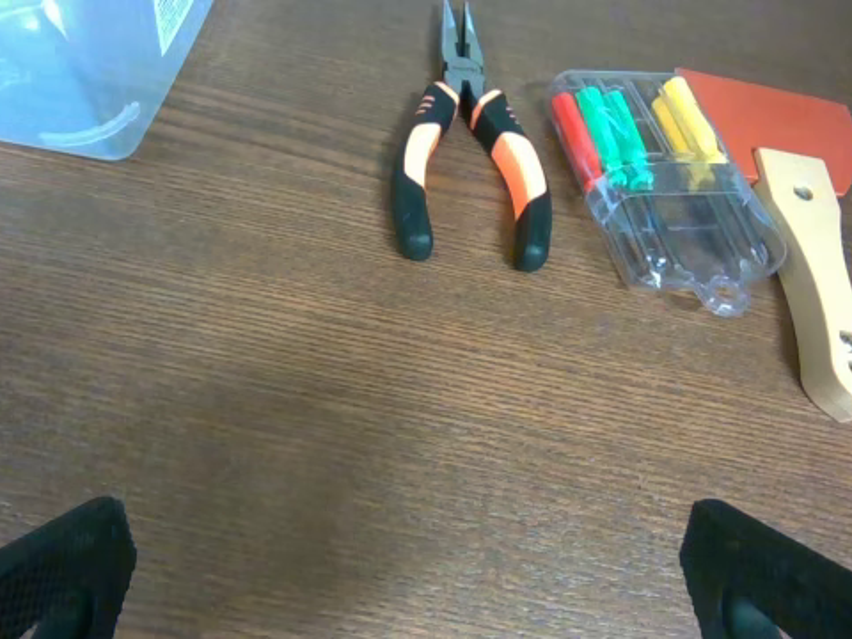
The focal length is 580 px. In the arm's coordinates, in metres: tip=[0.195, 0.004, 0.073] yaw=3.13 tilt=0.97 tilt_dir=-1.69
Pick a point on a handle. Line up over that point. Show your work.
Handle: at (845, 375)
Going straight down, the gripper lands at: (357, 581)
Error right in the image ~ 0.175 m
Error up in the image ~ 0.072 m
Image right, in the arm's axes = (cos(yaw), sin(yaw)) = (cos(3.13), sin(3.13)) = (-1.000, 0.012)
Image up, in the arm's axes = (-sin(yaw), cos(yaw)) = (-0.012, -1.000)
Move = error right * image right + error up * image up = 0.175 * (-1.000, 0.012) + 0.072 * (-0.012, -1.000) = (-0.176, -0.070) m
New position = tip + move = (0.195, 0.004) + (-0.176, -0.070) = (0.019, -0.066) m
Length of the move = sqrt((-0.176)**2 + (-0.070)**2) = 0.189 m
Lined up to begin with (within 0.02 m)? 0.189 >= 0.02, so no
